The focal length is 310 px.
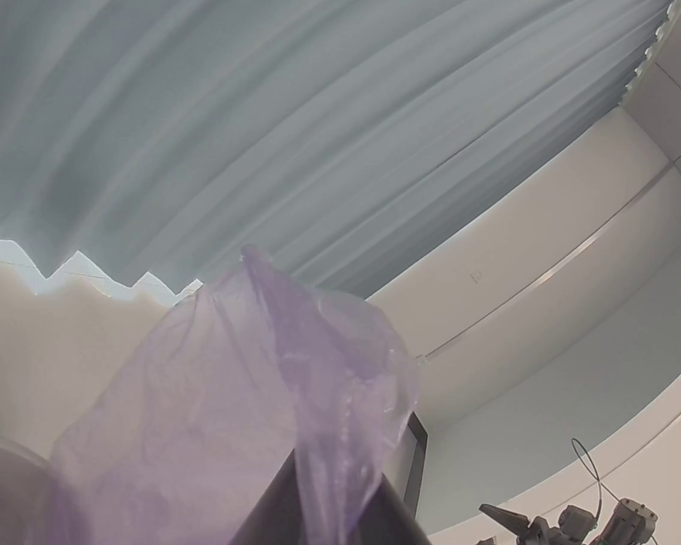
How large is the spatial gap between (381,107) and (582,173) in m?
2.058

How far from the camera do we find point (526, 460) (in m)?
1.000

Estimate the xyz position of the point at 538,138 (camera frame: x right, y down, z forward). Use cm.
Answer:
(115.8, -77.9, 156.2)

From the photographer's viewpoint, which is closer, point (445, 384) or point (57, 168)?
point (57, 168)

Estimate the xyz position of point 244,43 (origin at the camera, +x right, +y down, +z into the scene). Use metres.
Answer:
(-0.140, -0.345, 0.390)

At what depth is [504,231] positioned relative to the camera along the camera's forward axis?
2.032 meters

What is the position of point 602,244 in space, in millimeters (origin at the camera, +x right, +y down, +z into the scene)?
(1814, -199, 1785)

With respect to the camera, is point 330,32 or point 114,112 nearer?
point 114,112

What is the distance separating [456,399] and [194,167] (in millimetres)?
2070

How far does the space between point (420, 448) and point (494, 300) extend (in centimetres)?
108.8

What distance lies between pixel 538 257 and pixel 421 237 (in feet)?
3.017

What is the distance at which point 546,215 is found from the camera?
194.2cm

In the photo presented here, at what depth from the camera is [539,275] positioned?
1.921 meters

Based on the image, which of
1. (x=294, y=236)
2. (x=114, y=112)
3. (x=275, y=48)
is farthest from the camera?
(x=294, y=236)

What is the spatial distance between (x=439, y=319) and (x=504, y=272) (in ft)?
1.811

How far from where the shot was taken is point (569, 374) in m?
1.450

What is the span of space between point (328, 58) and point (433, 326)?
6.144ft

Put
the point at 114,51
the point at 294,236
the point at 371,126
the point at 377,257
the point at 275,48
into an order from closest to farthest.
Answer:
the point at 114,51, the point at 275,48, the point at 371,126, the point at 294,236, the point at 377,257

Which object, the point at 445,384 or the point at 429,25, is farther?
the point at 445,384

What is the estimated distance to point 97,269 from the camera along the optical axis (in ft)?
2.121

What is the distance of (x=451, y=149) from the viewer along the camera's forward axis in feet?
3.470

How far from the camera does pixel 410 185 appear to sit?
1123 millimetres

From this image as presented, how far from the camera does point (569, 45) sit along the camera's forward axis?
2.745ft
